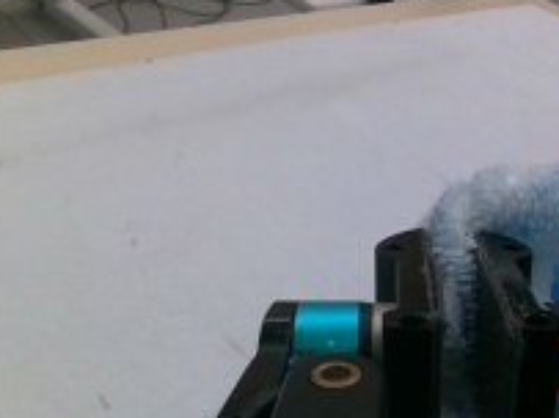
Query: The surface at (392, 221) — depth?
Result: 262 millimeters.
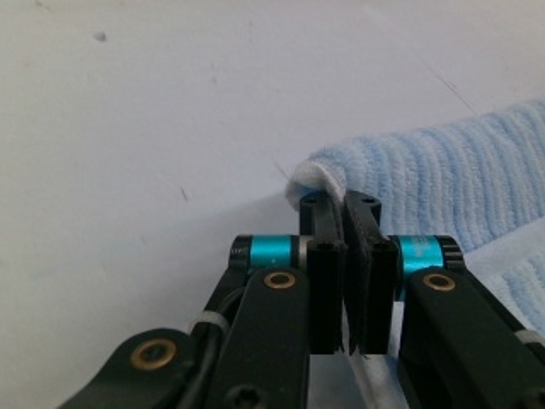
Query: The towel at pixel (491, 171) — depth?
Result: 165 millimeters.
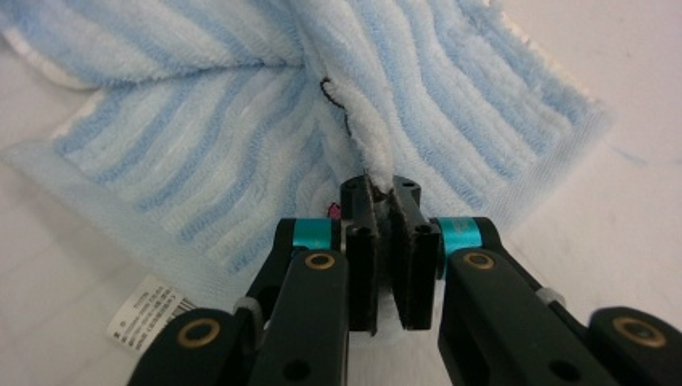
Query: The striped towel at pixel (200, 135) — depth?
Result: 118 millimeters.
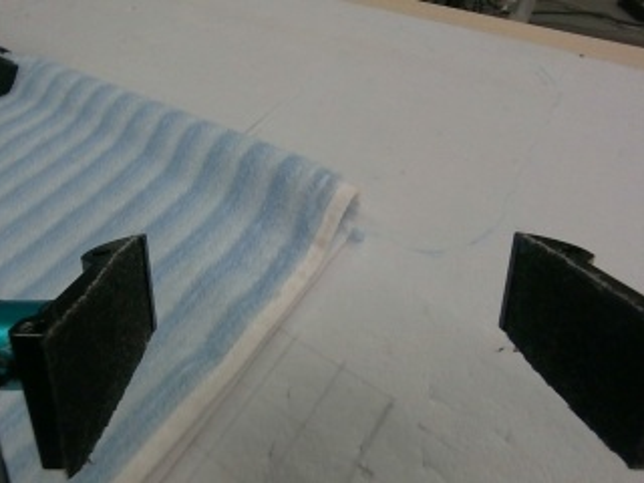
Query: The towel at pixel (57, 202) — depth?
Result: 199 millimeters.
